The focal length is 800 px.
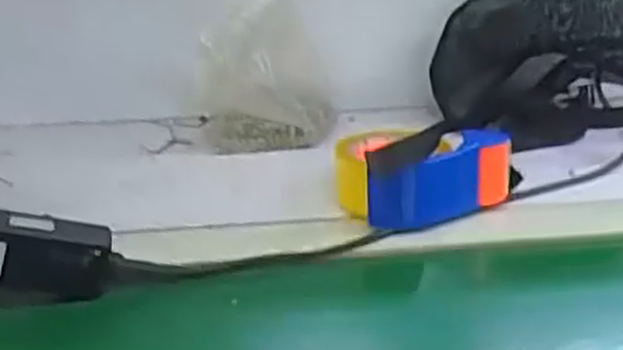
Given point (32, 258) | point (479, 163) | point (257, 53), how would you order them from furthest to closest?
1. point (257, 53)
2. point (479, 163)
3. point (32, 258)

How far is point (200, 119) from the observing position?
2.992ft

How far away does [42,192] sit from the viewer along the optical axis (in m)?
0.654

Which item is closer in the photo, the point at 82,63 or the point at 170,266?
the point at 170,266

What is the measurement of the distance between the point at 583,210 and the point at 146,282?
437mm

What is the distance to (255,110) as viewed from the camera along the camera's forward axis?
0.811 meters

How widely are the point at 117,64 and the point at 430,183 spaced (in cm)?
35.7

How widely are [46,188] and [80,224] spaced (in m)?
0.077

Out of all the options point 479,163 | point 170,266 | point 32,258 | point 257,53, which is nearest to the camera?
point 32,258

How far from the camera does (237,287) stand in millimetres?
697

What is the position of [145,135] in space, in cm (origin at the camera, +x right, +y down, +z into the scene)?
(-17.9, -4.2, 86.0)

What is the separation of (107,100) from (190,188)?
0.176m

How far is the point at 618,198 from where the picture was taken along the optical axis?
0.794 metres

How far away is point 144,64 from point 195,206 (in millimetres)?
242

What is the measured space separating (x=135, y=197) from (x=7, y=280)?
133 mm

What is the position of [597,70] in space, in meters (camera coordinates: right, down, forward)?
(0.323, -0.118, 0.901)

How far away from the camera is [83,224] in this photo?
2.013ft

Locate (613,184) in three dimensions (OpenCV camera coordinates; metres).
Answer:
(0.307, 0.010, 0.812)

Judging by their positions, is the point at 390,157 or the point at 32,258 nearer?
the point at 32,258

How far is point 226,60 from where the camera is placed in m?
0.768

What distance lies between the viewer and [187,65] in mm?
917

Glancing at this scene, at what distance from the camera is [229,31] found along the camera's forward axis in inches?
30.10

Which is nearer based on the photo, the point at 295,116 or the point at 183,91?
the point at 295,116
